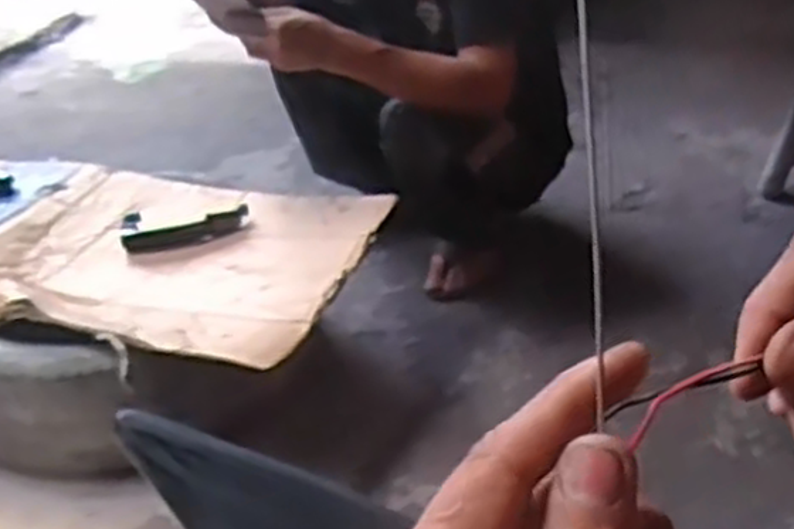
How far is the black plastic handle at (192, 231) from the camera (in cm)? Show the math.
Edges: (121, 234), (244, 223)
True span ≈ 18.1 cm
Apparent span = √((244 − 121)² + (234 − 223)²) = 123 px
Focal length ≈ 980 px
Depth = focal length × true span ÷ apparent span = 980 × 18.1 ÷ 123 = 144.2 cm
